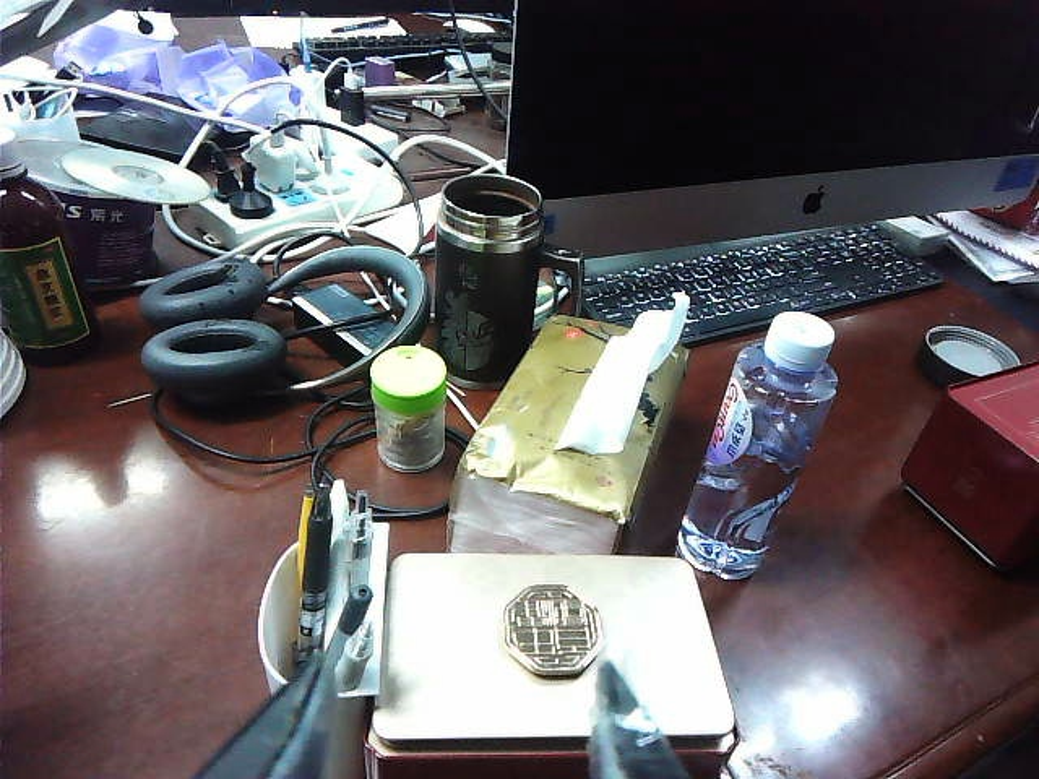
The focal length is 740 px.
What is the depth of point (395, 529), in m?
0.486
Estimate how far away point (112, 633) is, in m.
0.410
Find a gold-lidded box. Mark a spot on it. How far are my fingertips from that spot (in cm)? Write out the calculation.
Where the fingertips would meet: pixel (459, 674), depth ≈ 9.6 cm
Gold-lidded box: pixel (552, 641), depth ≈ 32.4 cm
Forward = object depth - fingertip depth = 32.4 - 9.6 = 22.8 cm
Right of the fingertips ≈ 1.9 cm
Down from the fingertips ≈ 7.4 cm
Total distance = √(forward² + right² + down²) = √(22.8² + 1.9² + 7.4²) = 24.0 cm
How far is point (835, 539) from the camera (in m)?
0.517
